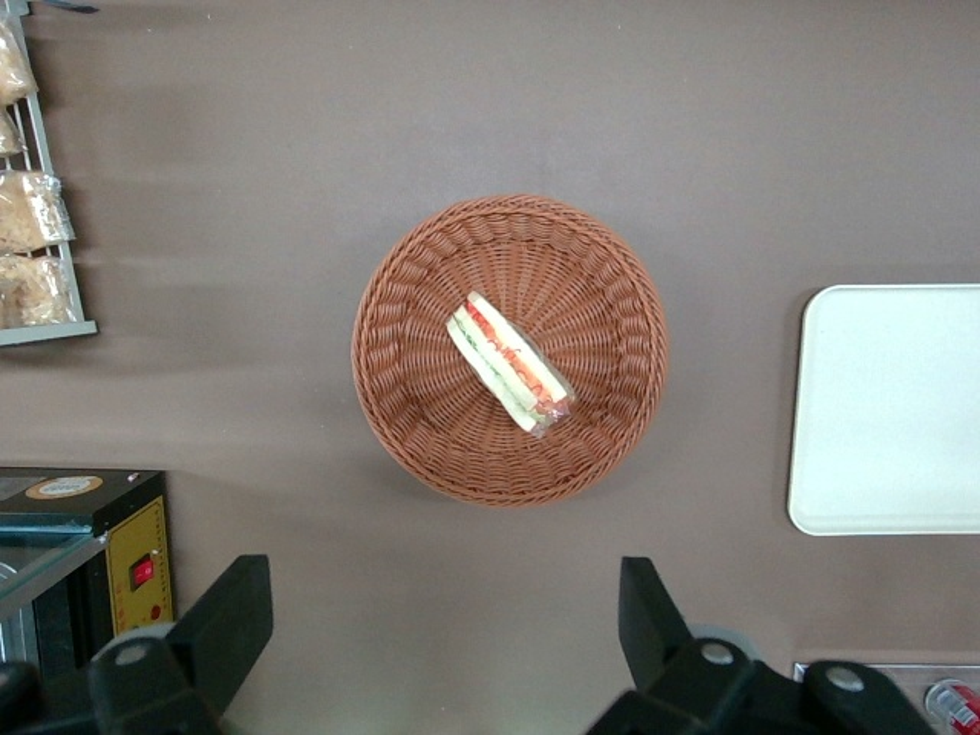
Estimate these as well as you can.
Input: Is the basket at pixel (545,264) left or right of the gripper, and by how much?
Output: 2.6 in to the right
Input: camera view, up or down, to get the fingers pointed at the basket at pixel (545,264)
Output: up
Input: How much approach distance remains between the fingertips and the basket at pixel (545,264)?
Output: 17.1 in
